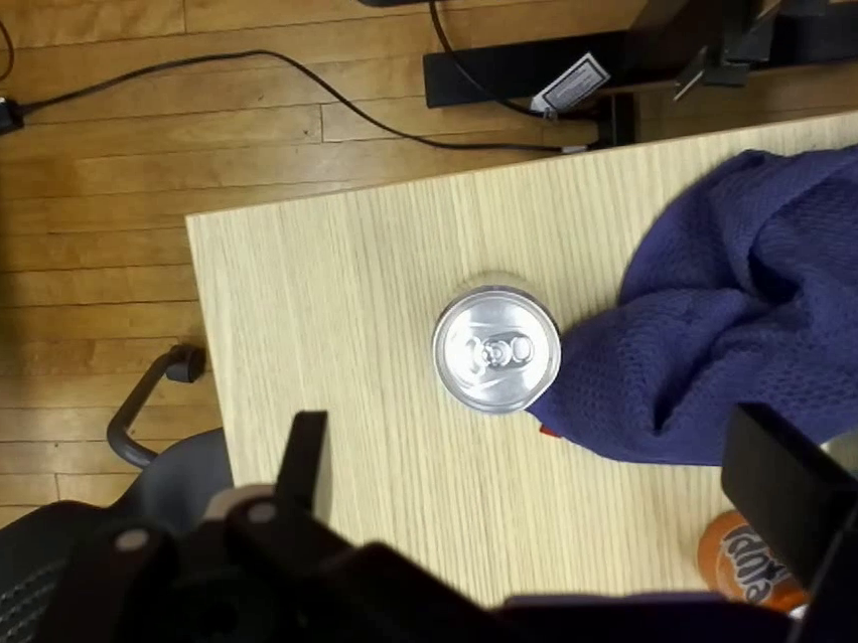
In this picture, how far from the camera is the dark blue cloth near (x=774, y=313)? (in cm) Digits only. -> 35.1
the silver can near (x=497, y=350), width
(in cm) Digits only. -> 5.6
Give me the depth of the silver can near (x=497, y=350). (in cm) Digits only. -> 32.7
